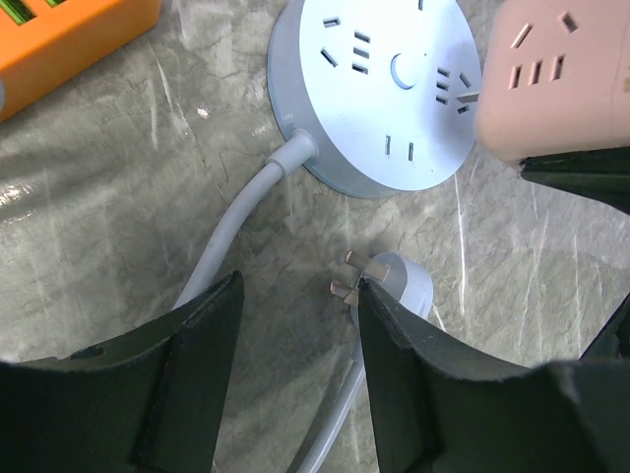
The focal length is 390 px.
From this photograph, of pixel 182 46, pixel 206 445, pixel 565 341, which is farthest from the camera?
pixel 565 341

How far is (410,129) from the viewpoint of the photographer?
0.16 m

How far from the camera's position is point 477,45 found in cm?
22.8

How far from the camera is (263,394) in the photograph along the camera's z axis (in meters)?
0.16

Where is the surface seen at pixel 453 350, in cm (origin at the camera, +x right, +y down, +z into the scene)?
(2.9, 2.3, 8.0)

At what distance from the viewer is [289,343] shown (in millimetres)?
166

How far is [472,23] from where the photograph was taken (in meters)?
0.23

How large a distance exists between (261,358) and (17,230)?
0.10 m

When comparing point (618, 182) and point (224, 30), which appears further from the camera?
point (224, 30)

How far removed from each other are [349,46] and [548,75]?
0.226ft

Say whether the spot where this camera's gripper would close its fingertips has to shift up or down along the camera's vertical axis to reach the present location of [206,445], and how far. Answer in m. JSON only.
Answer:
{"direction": "down", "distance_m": 0.040}

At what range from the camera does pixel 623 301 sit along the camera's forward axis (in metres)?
0.33

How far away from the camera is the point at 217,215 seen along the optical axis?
15.0 centimetres

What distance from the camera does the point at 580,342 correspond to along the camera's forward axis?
0.29 m

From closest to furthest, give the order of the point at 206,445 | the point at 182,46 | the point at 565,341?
the point at 206,445, the point at 182,46, the point at 565,341

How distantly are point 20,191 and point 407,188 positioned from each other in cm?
13.7

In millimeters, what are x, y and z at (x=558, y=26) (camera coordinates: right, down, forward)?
(76, -66, 119)

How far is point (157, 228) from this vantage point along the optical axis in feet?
0.46

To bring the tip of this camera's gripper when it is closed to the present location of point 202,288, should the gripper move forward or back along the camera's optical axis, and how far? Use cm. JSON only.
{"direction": "back", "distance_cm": 1.9}

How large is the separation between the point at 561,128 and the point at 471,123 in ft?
0.22

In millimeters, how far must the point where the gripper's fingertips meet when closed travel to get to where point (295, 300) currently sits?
20

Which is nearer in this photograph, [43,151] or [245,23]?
[43,151]

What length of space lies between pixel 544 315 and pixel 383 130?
0.20 meters

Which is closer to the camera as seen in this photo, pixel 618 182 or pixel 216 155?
pixel 618 182

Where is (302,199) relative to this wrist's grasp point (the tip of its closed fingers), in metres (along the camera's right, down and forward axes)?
(0.001, -0.035, 0.020)

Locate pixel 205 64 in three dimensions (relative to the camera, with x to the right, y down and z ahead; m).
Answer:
(-0.042, -0.067, 0.147)

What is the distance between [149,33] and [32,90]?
0.04 metres
